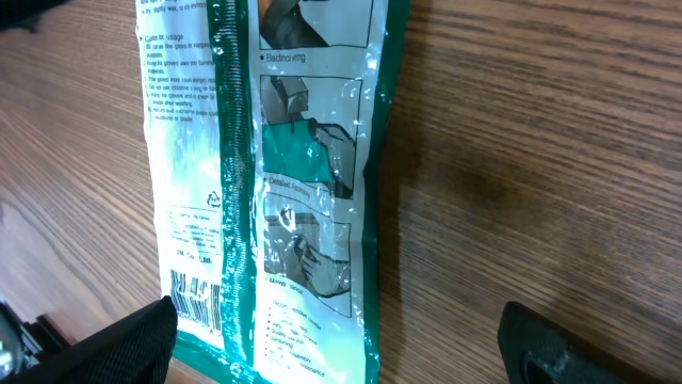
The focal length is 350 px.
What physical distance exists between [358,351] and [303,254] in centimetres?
4.4

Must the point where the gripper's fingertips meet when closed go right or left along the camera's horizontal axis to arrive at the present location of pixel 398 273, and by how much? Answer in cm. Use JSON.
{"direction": "right", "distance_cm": 2.4}

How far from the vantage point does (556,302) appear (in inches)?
4.21

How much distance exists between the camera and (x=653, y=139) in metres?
0.086

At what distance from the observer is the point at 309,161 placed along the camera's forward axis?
0.122 meters

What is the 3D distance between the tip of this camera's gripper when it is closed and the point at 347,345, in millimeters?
48

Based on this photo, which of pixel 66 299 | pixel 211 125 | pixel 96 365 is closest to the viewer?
pixel 96 365

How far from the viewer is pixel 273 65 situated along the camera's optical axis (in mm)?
122

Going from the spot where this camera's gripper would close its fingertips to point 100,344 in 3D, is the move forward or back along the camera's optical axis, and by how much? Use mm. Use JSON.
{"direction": "back", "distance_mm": 27}

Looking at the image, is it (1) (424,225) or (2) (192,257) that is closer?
(1) (424,225)

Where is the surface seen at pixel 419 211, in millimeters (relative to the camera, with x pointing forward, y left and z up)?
(123, -29, -7)

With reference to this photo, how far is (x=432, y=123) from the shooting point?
114mm

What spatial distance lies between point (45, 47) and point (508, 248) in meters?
0.307

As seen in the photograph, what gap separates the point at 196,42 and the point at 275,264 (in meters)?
0.096

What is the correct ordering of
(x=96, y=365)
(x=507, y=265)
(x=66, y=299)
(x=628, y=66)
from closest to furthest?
(x=96, y=365)
(x=628, y=66)
(x=507, y=265)
(x=66, y=299)

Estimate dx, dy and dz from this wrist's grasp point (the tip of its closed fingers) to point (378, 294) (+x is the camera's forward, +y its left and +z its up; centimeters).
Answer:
(4.6, -1.7, -0.7)

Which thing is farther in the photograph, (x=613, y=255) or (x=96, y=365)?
(x=613, y=255)

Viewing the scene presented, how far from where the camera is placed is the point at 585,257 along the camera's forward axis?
10.0 cm

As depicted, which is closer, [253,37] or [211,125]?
[253,37]

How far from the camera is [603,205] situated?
0.095m

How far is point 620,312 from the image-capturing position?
0.324ft

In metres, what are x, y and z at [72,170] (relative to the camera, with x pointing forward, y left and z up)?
(0.258, 0.200, 0.016)

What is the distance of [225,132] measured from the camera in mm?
144

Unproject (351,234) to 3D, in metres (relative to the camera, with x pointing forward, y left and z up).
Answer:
(0.122, -0.005, -0.015)

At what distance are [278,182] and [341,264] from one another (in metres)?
0.038

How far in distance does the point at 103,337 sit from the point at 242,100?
0.093 m

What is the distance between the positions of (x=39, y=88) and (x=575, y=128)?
33.3 cm
